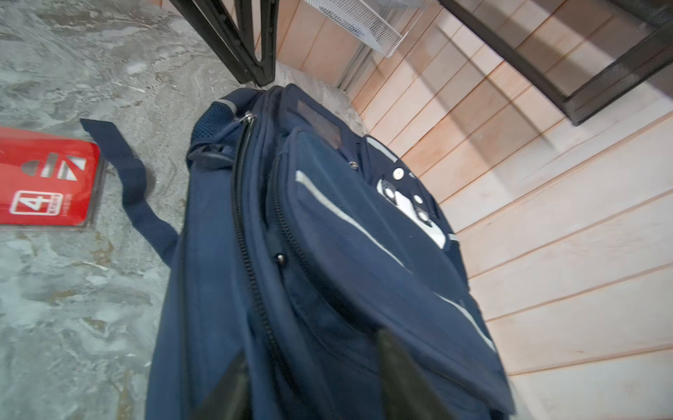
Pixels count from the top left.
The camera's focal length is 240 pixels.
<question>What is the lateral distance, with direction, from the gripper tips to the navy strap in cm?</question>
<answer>13.8 cm left</answer>
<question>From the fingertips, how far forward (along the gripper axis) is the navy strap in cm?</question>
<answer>11.3 cm</answer>
